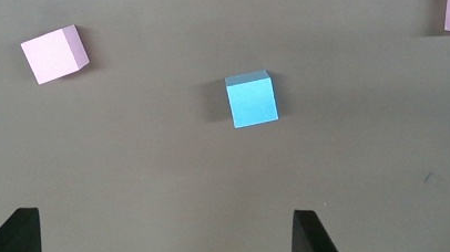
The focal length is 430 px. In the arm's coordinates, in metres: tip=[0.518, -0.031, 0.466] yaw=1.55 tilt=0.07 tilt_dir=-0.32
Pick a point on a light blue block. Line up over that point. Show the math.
Light blue block: pixel (252, 101)
Where the gripper would land: (192, 66)
Error right in the picture: about 0.081 m
Error up in the picture: about -0.040 m
Picture right, in the arm's axes = (cos(yaw), sin(yaw)) = (cos(1.55), sin(1.55)) = (0.021, 1.000)
Picture up, in the arm's axes = (-sin(yaw), cos(yaw)) = (-1.000, 0.021)
Move = error right * picture right + error up * picture up = 0.081 * (0.021, 1.000) + (-0.040) * (-1.000, 0.021) = (0.042, 0.080) m
Target = tip + move = (0.518, -0.031) + (0.042, 0.080) = (0.560, 0.049) m
Distance to move = sqrt(0.042^2 + 0.080^2) = 0.090 m
Lined up before the move (within 0.02 m)? 0.090 >= 0.02, so no
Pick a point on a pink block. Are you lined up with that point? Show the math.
Pink block: pixel (54, 54)
Where the gripper would land: (192, 66)
Error right in the picture: about -0.181 m
Error up in the picture: about 0.028 m
Picture right, in the arm's axes = (cos(yaw), sin(yaw)) = (cos(1.55), sin(1.55)) = (0.021, 1.000)
Picture up, in the arm's axes = (-sin(yaw), cos(yaw)) = (-1.000, 0.021)
Move = error right * picture right + error up * picture up = -0.181 * (0.021, 1.000) + 0.028 * (-1.000, 0.021) = (-0.032, -0.180) m
Target = tip + move = (0.518, -0.031) + (-0.032, -0.180) = (0.486, -0.211) m
Distance to move = sqrt((-0.032)^2 + (-0.180)^2) = 0.183 m
Lined up (within 0.02 m)? 0.183 >= 0.02, so no
